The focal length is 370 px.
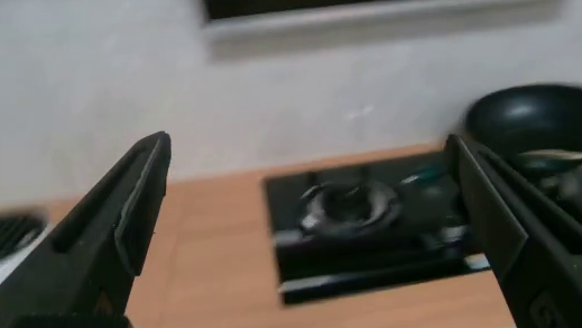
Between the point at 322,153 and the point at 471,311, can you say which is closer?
the point at 471,311

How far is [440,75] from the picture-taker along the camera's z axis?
0.983 m

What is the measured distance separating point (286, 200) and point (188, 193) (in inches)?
9.74

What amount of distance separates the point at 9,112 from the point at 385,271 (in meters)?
0.875

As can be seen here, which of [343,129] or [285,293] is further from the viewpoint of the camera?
[343,129]

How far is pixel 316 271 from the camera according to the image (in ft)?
2.074

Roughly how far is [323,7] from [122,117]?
1.755ft

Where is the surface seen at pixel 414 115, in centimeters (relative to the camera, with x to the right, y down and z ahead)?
(34.6, -13.8, 102.6)

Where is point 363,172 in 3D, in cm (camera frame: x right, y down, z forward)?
(17.5, 1.9, 88.6)

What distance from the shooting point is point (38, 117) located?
82.8 cm

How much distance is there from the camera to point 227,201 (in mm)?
836

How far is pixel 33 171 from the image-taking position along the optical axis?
2.910 feet

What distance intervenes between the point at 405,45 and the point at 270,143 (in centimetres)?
42.6

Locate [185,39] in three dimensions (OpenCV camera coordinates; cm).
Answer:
(-23.9, -28.2, 81.2)

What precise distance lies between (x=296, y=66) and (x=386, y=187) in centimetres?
35.9

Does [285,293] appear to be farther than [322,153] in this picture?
No

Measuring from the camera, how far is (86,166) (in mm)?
908

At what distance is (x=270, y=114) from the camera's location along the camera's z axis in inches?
36.89

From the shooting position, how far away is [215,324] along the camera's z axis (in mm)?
551

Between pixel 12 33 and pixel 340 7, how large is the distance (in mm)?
699

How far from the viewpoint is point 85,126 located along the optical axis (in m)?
0.859
